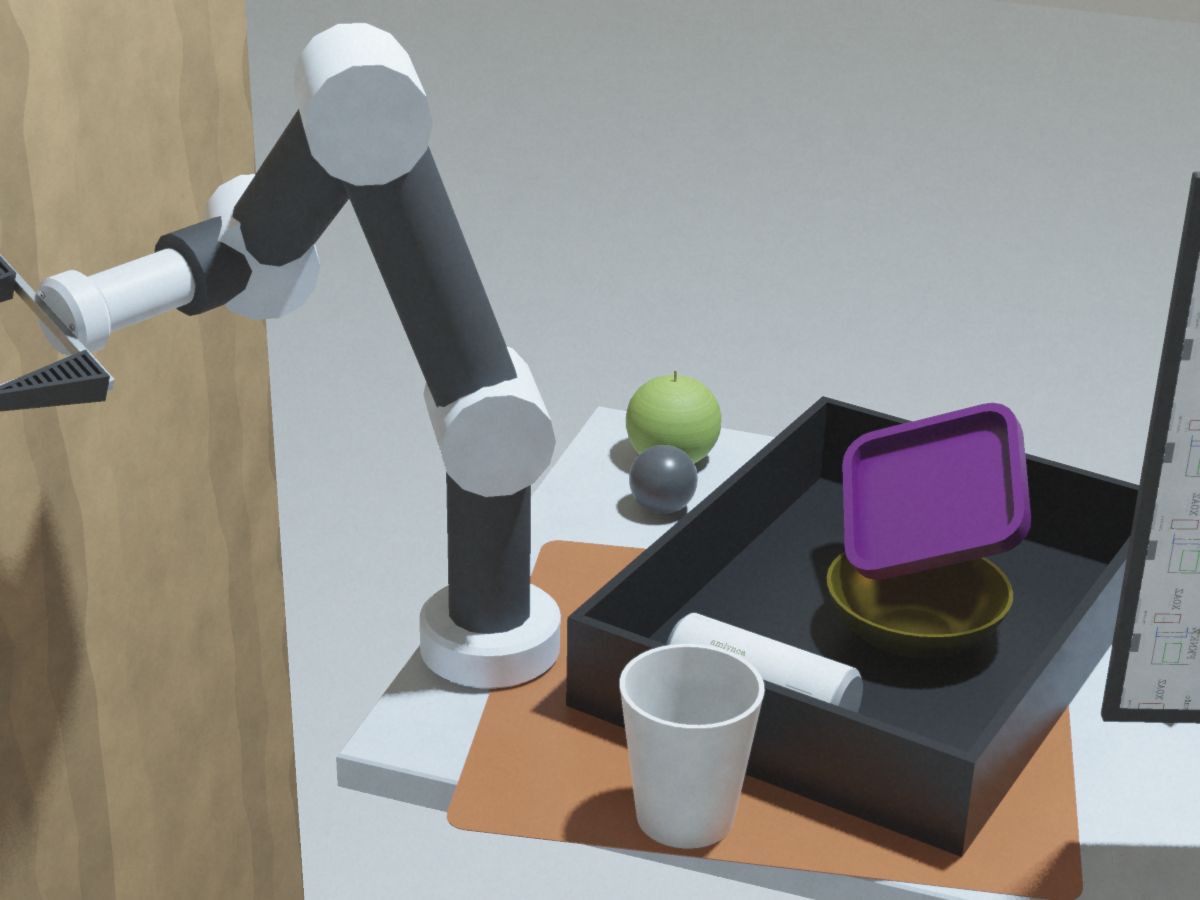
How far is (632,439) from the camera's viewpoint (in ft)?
5.628

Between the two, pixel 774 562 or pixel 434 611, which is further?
pixel 774 562

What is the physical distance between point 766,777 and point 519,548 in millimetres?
235

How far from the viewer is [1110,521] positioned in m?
1.585

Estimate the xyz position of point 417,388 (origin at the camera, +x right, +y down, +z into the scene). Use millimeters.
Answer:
(-320, -108, 3534)

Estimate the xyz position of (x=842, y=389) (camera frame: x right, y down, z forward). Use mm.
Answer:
(428, -107, 3563)

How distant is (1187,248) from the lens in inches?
43.92

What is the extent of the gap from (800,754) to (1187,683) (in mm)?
251

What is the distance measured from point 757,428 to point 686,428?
175.0 cm

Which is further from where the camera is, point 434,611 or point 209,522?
point 209,522

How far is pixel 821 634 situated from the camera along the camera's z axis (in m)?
1.507

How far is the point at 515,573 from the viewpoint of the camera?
1.426 m

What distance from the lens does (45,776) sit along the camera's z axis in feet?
5.499

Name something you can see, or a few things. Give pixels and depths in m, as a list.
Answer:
- bowl [922, 606]: 1.535 m
- tray [936, 492]: 1.519 m

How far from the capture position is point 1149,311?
3878 millimetres

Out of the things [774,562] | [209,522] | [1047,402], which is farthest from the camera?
[1047,402]

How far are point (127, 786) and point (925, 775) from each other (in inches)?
32.87

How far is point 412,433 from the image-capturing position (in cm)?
338.9
